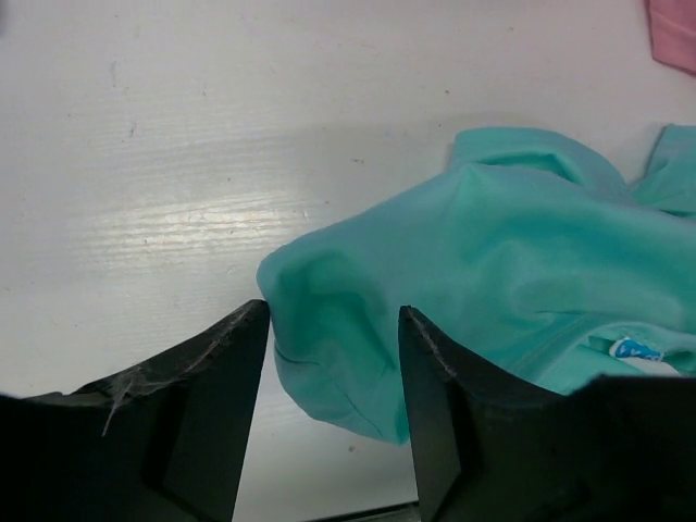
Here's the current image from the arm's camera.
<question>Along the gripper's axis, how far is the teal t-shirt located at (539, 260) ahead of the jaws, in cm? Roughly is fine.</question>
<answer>5</answer>
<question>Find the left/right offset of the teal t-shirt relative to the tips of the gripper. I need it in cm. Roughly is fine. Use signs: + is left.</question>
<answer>-10</answer>
